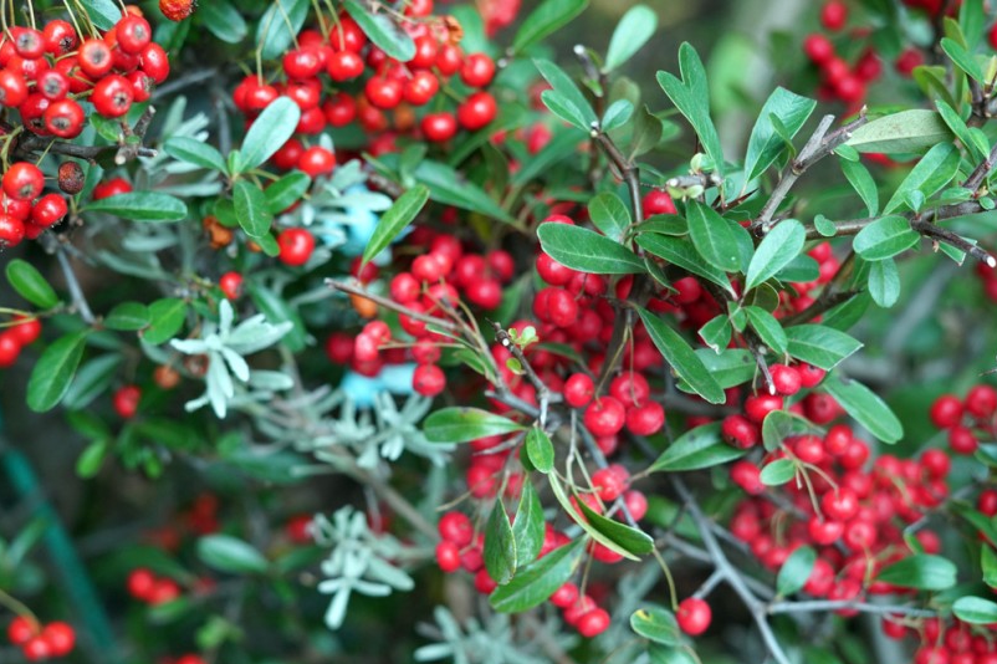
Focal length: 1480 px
Input: I need the width of the narrow green leaf seen at (x=587, y=250). Answer in millimeters.
Output: 9 millimeters.
Input: Can you measure the narrow green leaf seen at (x=587, y=250) to the green leaf seen at (x=694, y=101)?
(1) 39 millimeters
(2) 23 millimeters
(3) 64 millimeters
Output: 1
Input: How far does the green leaf seen at (x=694, y=101) lie from the point of view of this shot?
(1) 621 millimeters
(2) 311 millimeters
Output: 2
